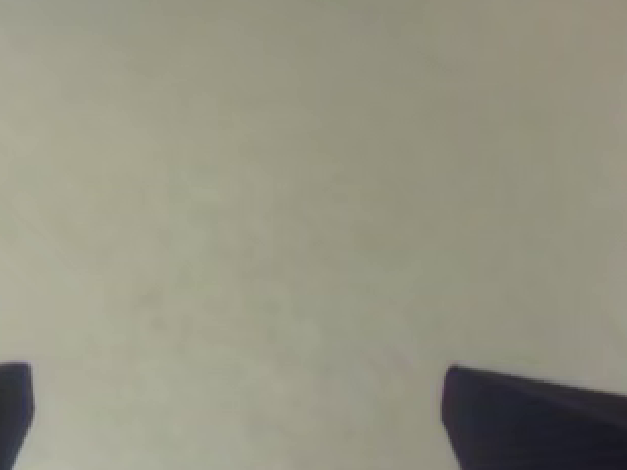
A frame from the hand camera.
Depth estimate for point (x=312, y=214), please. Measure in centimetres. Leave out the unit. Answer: 29.0
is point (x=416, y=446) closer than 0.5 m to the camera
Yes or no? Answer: yes
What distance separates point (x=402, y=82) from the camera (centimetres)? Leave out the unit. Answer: 34.1
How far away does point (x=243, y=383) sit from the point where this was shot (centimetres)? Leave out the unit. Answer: 25.0
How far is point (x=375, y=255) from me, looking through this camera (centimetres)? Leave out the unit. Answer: 29.3
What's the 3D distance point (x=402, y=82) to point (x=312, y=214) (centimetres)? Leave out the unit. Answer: 9.5
